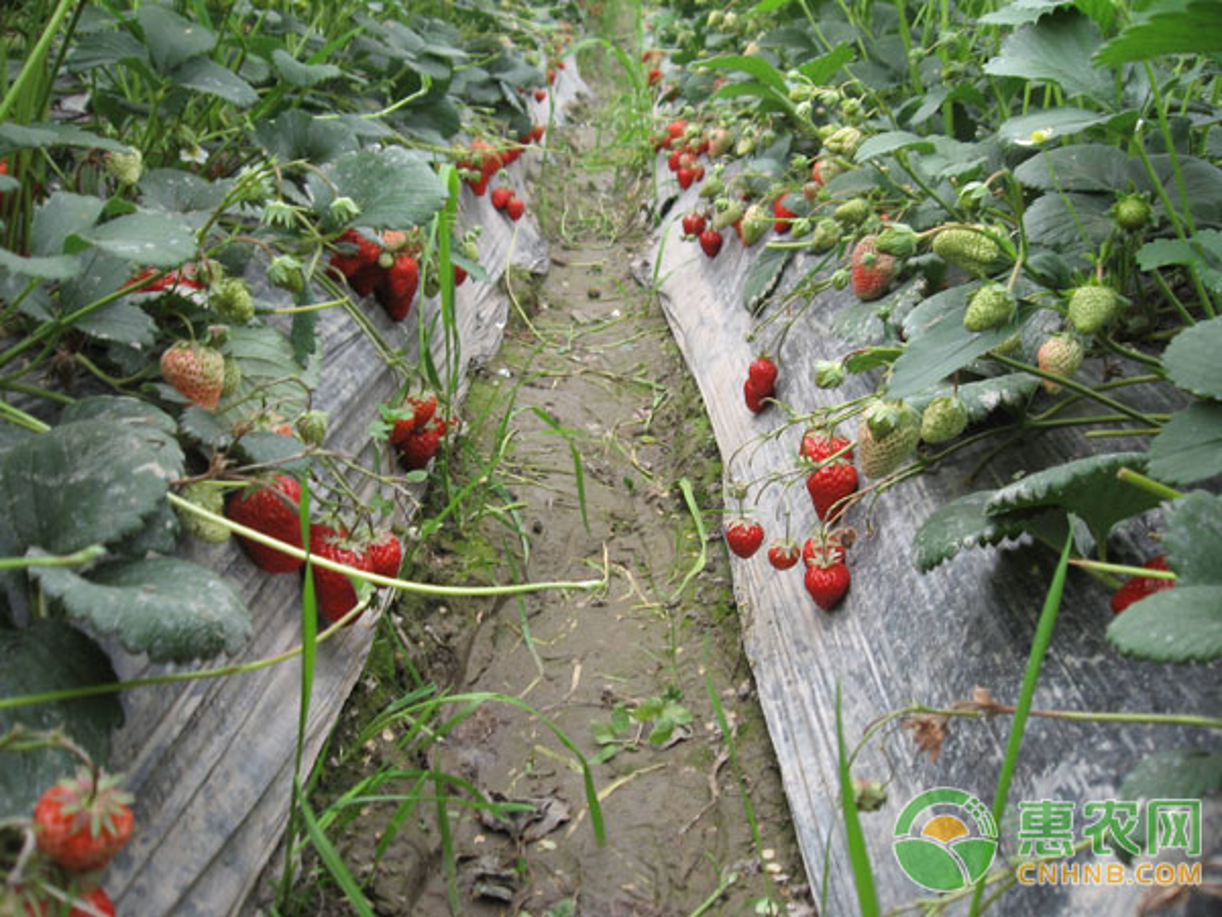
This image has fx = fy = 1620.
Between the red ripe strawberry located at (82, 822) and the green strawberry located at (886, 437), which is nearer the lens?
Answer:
It's the red ripe strawberry.
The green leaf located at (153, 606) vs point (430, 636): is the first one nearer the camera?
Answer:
yes
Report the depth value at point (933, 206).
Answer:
About 93.4 centimeters.
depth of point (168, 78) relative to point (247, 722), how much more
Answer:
It's 13.6 centimeters deeper.
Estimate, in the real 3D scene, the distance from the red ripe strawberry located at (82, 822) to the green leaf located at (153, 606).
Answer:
approx 9.2 centimeters
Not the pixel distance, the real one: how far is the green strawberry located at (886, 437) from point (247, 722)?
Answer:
Approximately 33.0 centimeters.
